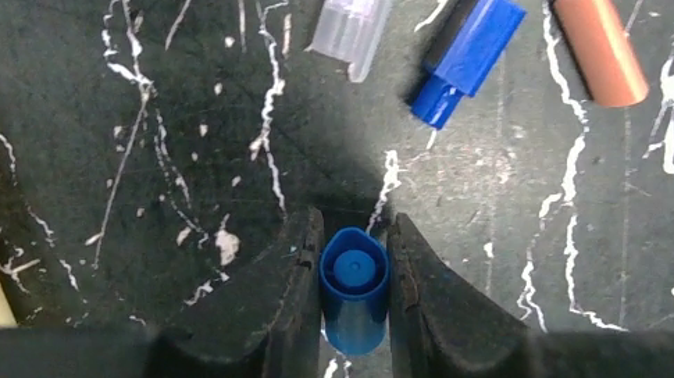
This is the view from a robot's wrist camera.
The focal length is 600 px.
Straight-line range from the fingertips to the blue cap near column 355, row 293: 31mm.
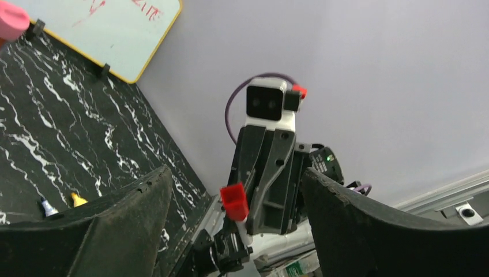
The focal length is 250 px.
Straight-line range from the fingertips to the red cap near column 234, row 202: 19mm.
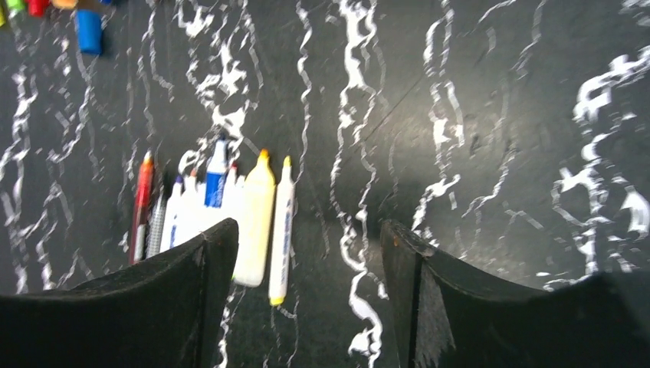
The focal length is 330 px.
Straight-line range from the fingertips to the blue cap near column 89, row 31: 271mm.
